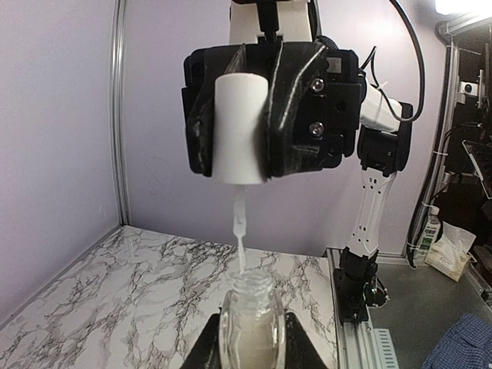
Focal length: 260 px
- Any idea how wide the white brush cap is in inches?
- Somewhere near 0.5in.
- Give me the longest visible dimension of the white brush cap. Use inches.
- About 1.2in.
